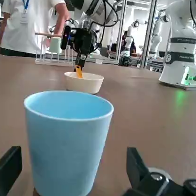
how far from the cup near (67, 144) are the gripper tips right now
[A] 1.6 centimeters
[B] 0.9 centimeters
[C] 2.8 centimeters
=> C
